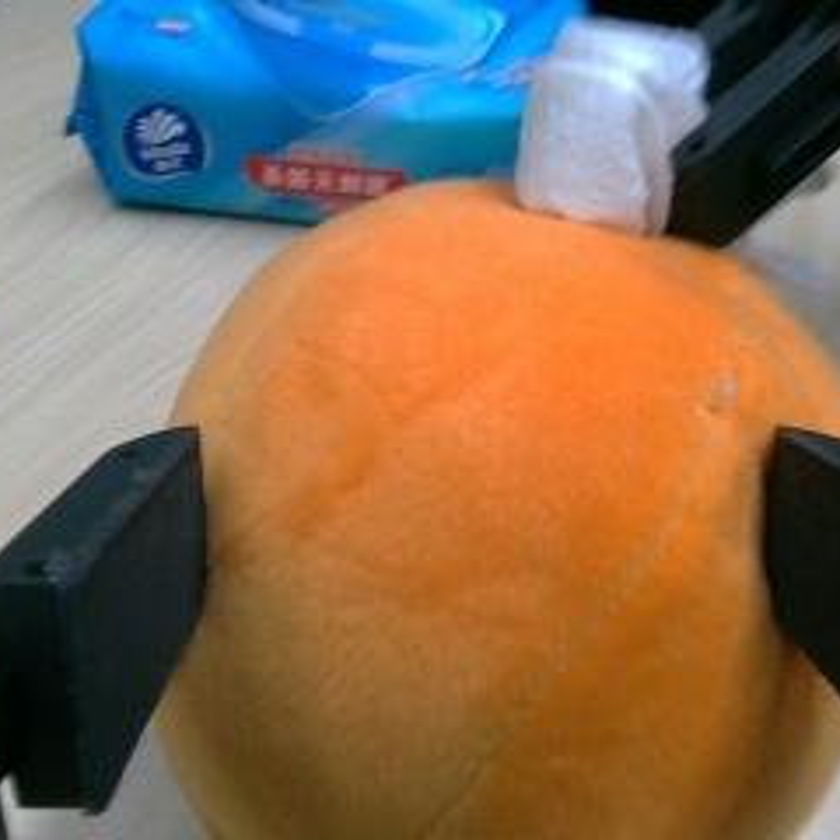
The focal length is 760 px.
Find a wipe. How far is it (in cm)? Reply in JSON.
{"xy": [614, 106], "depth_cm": 11.5}
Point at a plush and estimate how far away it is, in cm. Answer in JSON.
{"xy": [495, 383], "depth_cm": 8.4}
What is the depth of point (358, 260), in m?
0.099
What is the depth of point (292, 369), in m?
0.090
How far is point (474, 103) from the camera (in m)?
0.265
